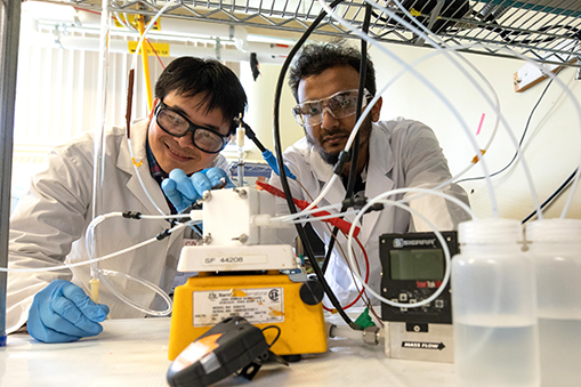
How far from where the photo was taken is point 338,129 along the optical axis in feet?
5.20

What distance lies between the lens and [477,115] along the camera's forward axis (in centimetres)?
177

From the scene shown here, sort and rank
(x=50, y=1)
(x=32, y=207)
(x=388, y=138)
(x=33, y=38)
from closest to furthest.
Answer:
(x=50, y=1) → (x=32, y=207) → (x=388, y=138) → (x=33, y=38)

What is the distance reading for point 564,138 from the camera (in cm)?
136

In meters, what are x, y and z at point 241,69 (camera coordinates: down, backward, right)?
(-1.01, -3.31, -0.40)

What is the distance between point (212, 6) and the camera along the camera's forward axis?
902 mm

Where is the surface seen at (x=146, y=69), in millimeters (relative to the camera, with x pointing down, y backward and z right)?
(-369, -1213, -427)

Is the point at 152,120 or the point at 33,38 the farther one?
the point at 33,38

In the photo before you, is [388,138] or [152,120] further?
[388,138]

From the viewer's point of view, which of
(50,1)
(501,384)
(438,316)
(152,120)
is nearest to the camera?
(501,384)

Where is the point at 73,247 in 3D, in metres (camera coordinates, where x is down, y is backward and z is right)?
(0.20, -1.53, -0.82)

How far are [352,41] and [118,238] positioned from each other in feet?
7.62

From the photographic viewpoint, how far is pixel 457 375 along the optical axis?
0.49 m

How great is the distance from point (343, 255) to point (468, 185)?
1.11m

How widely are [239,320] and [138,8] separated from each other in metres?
0.79

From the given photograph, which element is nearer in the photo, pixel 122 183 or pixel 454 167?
pixel 122 183

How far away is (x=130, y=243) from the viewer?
56.8 inches

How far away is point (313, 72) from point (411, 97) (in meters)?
1.11

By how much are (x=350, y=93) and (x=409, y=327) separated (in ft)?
3.47

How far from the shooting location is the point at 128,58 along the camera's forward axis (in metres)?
3.20

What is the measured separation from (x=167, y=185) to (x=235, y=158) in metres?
2.16

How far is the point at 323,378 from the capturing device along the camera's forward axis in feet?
1.79

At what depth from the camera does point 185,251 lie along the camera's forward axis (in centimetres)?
64
